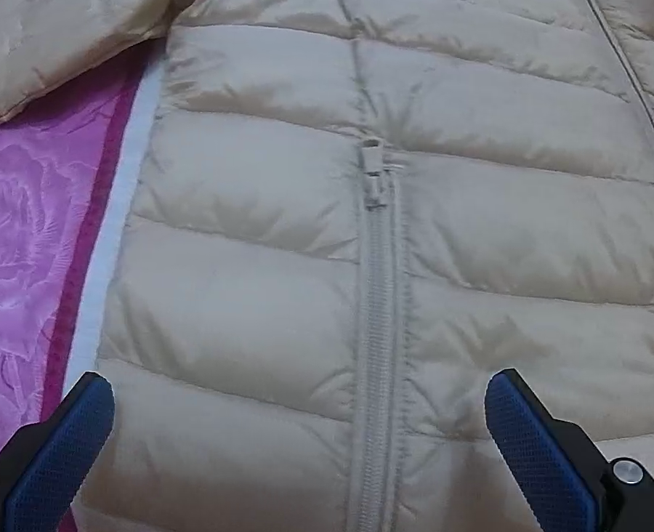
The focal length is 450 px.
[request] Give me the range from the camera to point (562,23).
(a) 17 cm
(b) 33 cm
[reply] a
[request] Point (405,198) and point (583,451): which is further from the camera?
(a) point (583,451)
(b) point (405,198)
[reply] b
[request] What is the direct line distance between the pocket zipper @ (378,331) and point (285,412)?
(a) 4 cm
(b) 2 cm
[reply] a
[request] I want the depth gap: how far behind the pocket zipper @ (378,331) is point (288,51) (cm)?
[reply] 3 cm
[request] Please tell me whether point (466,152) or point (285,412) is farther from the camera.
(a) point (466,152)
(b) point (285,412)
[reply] a
